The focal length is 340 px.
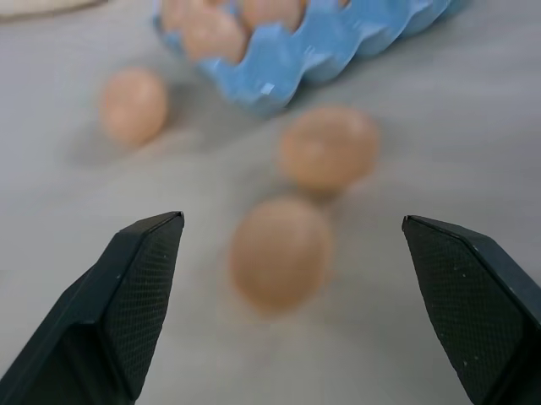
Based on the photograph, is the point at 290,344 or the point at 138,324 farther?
the point at 290,344

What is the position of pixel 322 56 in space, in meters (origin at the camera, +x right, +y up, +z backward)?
(0.033, 0.094, -0.211)

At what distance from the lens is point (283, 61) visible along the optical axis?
21.1 cm

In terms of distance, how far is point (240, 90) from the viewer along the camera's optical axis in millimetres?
205

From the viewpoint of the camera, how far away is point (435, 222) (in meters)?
0.094

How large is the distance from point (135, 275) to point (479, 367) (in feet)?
0.240

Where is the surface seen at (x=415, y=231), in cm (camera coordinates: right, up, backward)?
(4.3, -0.8, -9.8)

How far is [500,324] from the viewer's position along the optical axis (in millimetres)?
63

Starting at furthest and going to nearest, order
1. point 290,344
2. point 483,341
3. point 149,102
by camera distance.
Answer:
point 149,102 → point 290,344 → point 483,341

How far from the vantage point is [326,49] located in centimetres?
21.6

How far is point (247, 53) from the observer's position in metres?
0.210

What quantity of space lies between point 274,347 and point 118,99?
16.7cm

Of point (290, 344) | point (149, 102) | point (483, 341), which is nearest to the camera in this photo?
point (483, 341)

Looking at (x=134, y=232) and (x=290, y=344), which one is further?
(x=290, y=344)

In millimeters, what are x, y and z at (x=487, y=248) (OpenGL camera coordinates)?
(48, -10, -72)

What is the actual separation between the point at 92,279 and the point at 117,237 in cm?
1.3

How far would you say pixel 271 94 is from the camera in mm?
204

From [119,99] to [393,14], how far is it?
185 millimetres

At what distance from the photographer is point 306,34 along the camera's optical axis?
0.217 metres

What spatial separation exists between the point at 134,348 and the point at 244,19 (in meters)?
0.216

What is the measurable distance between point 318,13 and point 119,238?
206mm

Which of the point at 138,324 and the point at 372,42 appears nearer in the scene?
the point at 138,324

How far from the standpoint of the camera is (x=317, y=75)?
0.708 ft
